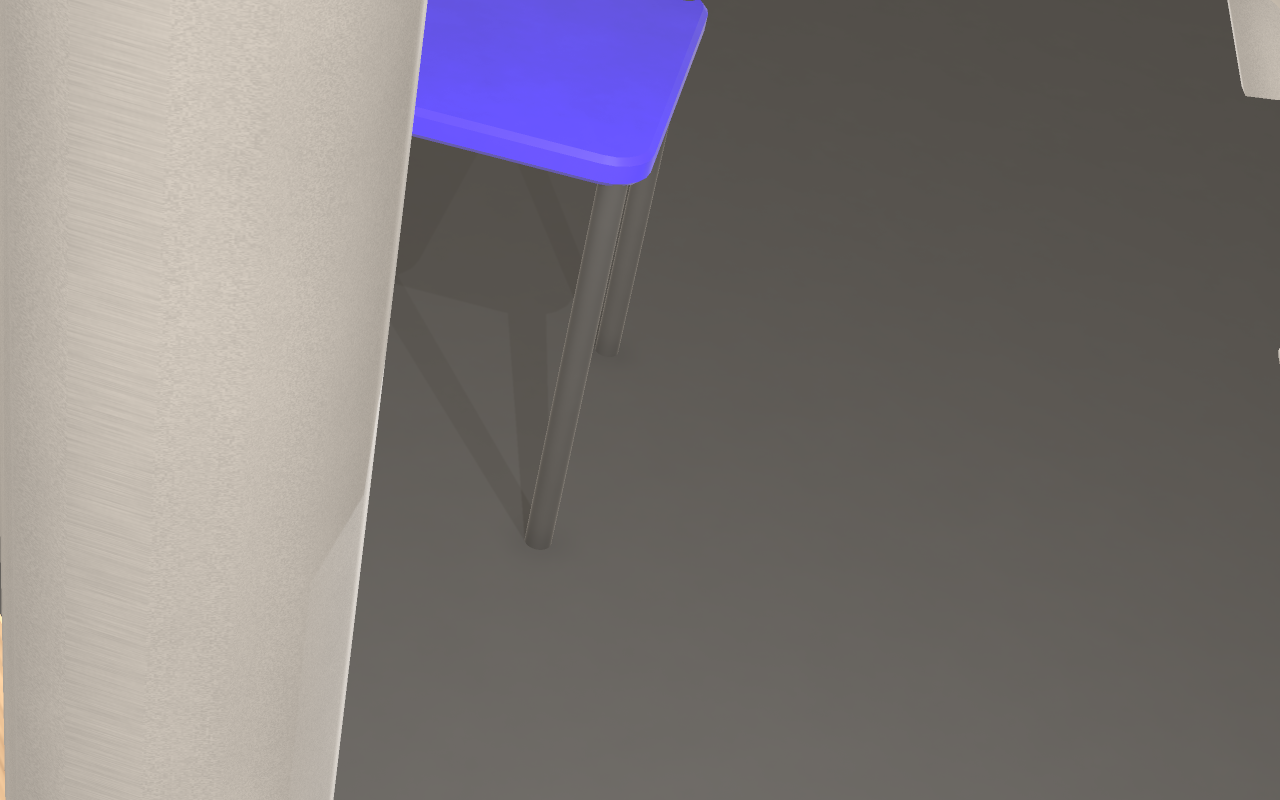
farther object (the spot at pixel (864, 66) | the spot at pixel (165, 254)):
The spot at pixel (864, 66).
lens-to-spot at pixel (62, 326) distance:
35 centimeters.
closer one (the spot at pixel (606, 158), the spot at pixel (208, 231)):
The spot at pixel (208, 231).
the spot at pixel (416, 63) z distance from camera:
35 centimeters.
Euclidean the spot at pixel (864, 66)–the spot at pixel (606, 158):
148 centimeters.
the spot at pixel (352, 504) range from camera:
39 centimeters.
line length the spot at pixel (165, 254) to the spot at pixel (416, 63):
6 centimeters.
